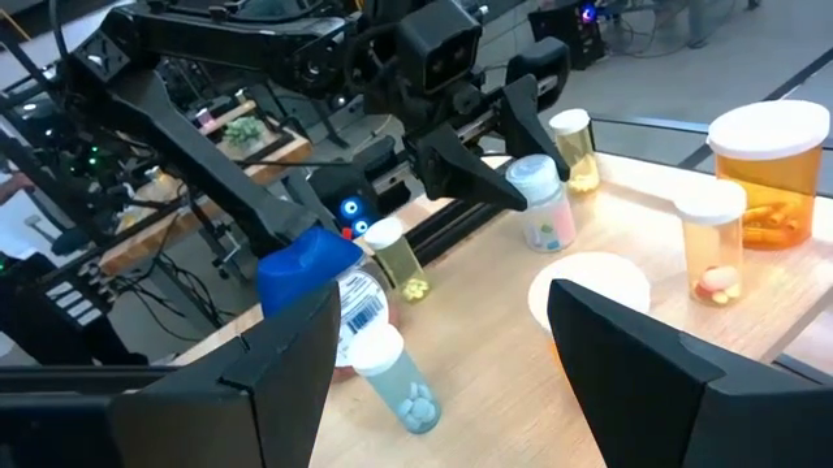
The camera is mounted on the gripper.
Operator: width of the small bottle at x=383, y=364? (Unit: m)
Robot: Looks like 0.022 meters.
Operator: Please estimate how far the small bottle at x=383, y=364 lies from the white cap at x=710, y=206. (Unit: m)
Robot: 0.160 meters
